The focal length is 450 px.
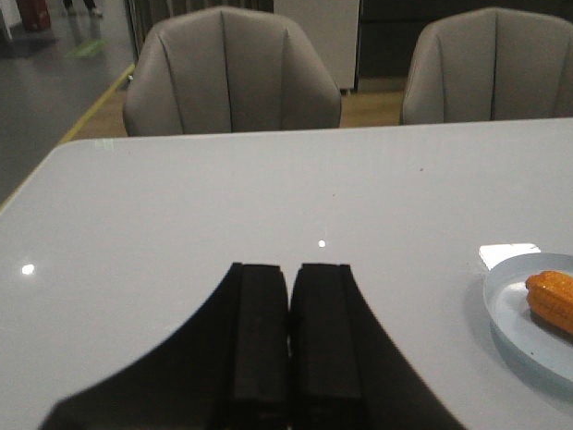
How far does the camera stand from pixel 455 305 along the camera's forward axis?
467 mm

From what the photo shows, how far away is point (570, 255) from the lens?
50.3 centimetres

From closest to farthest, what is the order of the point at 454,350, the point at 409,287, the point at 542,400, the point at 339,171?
the point at 542,400 < the point at 454,350 < the point at 409,287 < the point at 339,171

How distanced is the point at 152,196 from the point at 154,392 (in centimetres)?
62.2

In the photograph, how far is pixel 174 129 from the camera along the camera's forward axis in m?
1.049

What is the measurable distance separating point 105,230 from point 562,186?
0.655m

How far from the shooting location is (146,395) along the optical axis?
6.9 centimetres

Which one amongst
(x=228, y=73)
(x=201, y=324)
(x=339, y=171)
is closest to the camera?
(x=201, y=324)

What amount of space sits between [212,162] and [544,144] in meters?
0.590

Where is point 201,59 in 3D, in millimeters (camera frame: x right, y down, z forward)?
(-201, -369, 1067)

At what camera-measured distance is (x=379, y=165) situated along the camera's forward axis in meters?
0.741

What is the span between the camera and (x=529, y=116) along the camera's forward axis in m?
1.040

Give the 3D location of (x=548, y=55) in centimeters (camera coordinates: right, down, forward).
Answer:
(58.5, -35.5, 100.2)

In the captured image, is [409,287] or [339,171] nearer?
[409,287]

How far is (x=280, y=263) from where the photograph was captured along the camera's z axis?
1.729 feet

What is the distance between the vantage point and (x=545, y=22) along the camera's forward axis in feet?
3.317

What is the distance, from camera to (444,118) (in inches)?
40.71

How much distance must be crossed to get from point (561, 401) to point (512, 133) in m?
0.603

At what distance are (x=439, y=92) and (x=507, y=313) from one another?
0.681 metres

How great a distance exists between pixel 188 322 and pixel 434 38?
1083 millimetres

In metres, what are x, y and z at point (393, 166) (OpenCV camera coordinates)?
(0.174, -0.079, 0.737)

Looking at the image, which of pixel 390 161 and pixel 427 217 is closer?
pixel 427 217

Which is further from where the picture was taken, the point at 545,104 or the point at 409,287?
the point at 545,104
